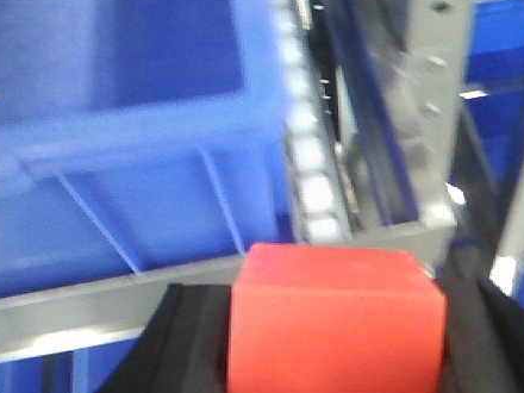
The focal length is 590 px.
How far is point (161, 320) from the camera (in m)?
0.097
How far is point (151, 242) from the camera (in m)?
0.366
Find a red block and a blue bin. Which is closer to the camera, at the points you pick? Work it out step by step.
Red block: at (337, 328), depth ≈ 9.1 cm
Blue bin: at (118, 93), depth ≈ 49.1 cm
Comparison: 9.1 < 49.1
Answer: red block
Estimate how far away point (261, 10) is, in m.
0.293
